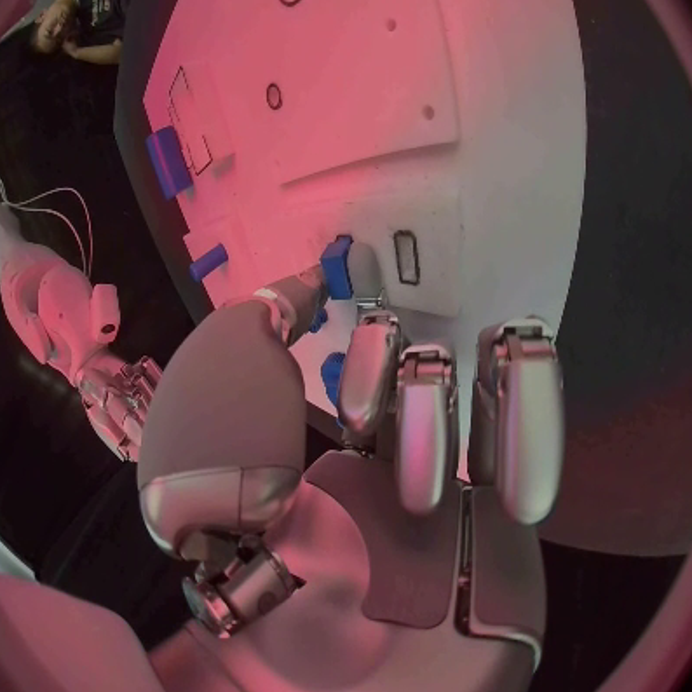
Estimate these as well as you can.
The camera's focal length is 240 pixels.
Operator: What depth would a depth sensor at the camera report for the point seen at (438, 93)? Tell me briefly.
Robot: Maybe 2.6 inches.
Operator: quick q: the surface at (311, 68) under 1 inch from the cam? Reply YES or NO.
Robot: NO.
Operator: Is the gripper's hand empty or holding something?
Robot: holding a blue block
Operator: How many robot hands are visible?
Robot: There are two robot hands.
Operator: Depth check: which is nearer the camera, the surface at (407, 204) or the surface at (333, 340)? Tell me briefly.
Robot: Should be the surface at (407, 204).
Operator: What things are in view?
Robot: robot hands, blue pieces, white boards with holes, table, a person
